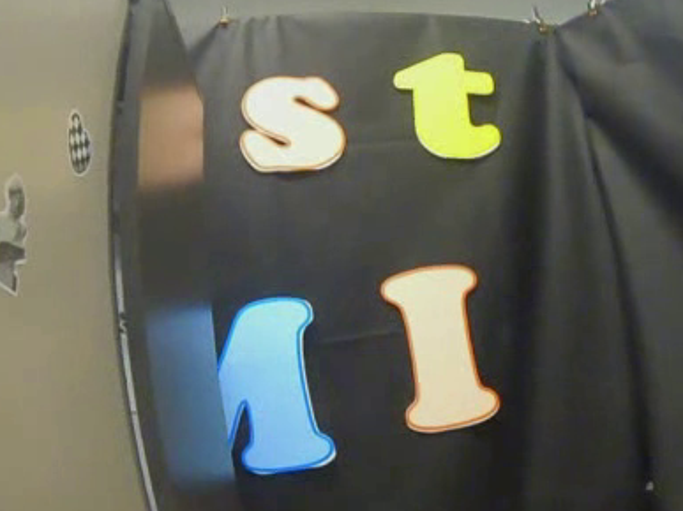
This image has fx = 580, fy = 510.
Is the spot at pixel (x=23, y=388) farther from the camera than the spot at pixel (x=470, y=481), or is it the other way around?
the spot at pixel (x=470, y=481)

Along the viewing direction, how far away is the spot at pixel (x=579, y=418)?
approximately 87 centimetres

How far back from the lens is the spot at pixel (x=237, y=184)?
approximately 96 centimetres

Estimate depth: the spot at pixel (x=230, y=349).
approximately 87 centimetres

Which one's further back, the spot at pixel (x=161, y=279) or the spot at pixel (x=424, y=376)?
the spot at pixel (x=424, y=376)

